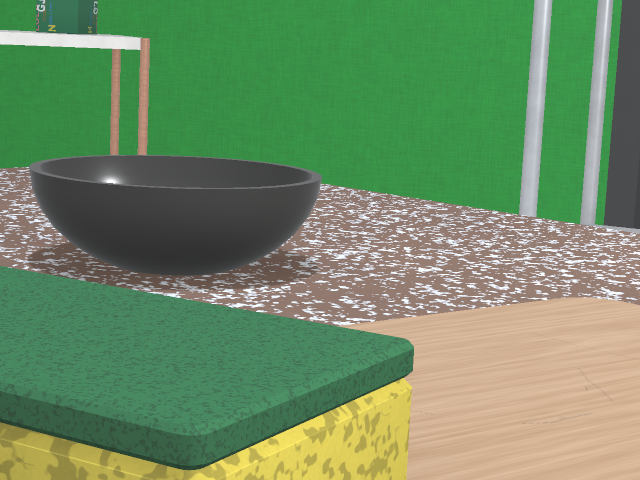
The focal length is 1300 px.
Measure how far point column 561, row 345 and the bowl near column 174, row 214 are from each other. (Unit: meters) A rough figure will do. approx 0.12 m
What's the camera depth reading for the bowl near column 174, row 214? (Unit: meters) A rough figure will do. That's 0.38 m.
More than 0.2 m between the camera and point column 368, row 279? Yes.
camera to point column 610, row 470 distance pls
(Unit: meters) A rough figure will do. 0.24 m, roughly.
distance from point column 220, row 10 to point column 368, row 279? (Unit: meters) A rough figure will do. Close to 2.89 m.
